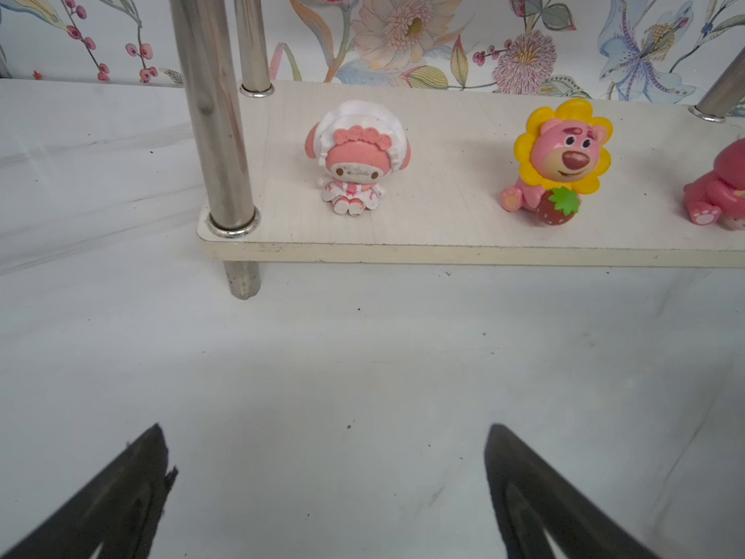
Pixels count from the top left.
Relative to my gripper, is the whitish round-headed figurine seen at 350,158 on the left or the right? right
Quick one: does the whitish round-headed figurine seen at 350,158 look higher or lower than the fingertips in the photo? higher
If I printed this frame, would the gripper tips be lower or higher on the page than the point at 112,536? higher
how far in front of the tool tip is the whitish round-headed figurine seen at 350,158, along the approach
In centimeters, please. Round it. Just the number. 12
